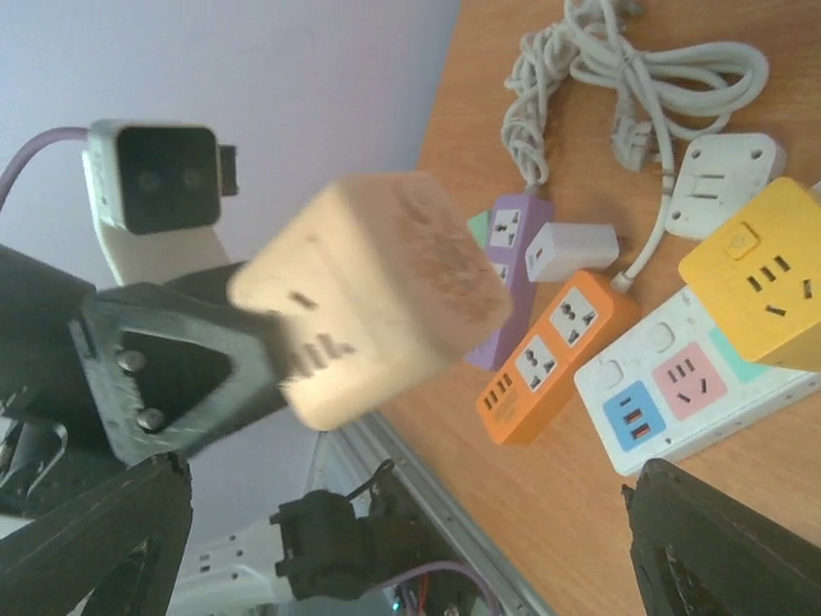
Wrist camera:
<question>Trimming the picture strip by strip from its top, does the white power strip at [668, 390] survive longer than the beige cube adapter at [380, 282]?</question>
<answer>yes</answer>
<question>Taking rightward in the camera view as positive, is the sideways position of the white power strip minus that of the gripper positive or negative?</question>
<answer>positive</answer>
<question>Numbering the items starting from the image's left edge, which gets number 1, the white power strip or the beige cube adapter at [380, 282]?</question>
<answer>the beige cube adapter</answer>
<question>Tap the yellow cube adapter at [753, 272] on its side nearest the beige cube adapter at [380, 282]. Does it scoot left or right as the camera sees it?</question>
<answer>right</answer>
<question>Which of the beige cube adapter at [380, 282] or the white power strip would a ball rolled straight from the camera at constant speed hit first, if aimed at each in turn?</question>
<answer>the beige cube adapter</answer>
